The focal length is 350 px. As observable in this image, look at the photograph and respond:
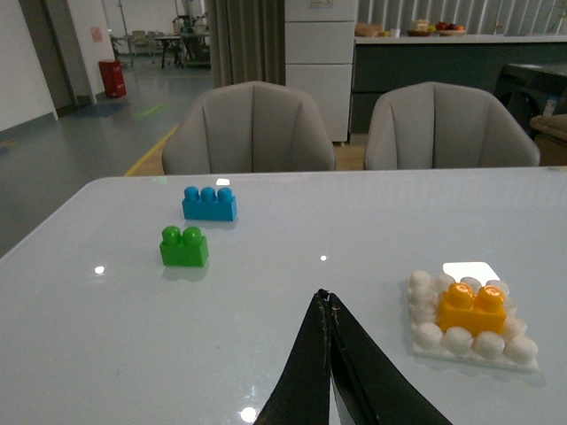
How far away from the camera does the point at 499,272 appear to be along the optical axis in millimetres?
519

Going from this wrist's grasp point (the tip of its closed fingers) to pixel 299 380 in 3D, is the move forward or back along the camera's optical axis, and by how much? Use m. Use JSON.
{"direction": "back", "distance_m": 0.035}

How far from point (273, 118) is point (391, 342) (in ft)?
2.556

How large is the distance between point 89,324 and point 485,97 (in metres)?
1.130

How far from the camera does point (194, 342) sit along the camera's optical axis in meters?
0.416

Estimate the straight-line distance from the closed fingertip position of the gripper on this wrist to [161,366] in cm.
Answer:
35.0

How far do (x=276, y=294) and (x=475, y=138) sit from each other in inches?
33.37

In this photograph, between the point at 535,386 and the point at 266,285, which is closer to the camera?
the point at 535,386

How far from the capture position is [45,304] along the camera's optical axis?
484 millimetres

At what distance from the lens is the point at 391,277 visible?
0.516 metres

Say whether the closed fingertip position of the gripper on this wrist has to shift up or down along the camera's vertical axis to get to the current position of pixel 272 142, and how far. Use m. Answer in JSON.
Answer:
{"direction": "up", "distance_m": 0.245}

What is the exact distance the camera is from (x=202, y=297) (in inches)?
19.16

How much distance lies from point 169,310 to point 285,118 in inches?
28.01

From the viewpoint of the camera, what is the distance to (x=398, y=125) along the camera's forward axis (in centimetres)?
102.1

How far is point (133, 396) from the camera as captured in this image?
357 mm

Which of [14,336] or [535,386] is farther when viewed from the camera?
[14,336]

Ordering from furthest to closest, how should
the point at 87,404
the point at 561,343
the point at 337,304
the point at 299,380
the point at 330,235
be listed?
the point at 330,235 → the point at 561,343 → the point at 87,404 → the point at 337,304 → the point at 299,380

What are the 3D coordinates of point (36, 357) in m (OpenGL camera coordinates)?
(-0.285, -0.161, -0.404)

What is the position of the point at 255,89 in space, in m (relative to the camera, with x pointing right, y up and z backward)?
(-0.083, 0.382, -1.055)

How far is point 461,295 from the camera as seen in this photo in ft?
1.285

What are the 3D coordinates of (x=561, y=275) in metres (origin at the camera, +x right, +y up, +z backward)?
(0.402, -0.084, -0.506)

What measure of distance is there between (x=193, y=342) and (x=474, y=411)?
301 millimetres

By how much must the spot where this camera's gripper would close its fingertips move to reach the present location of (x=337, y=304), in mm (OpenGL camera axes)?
(5, -1, 9)

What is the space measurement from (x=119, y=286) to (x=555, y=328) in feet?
1.871

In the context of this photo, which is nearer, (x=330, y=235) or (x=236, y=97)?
(x=330, y=235)

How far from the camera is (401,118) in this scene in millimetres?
1022

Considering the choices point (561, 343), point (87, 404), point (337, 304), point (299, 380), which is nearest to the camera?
point (299, 380)
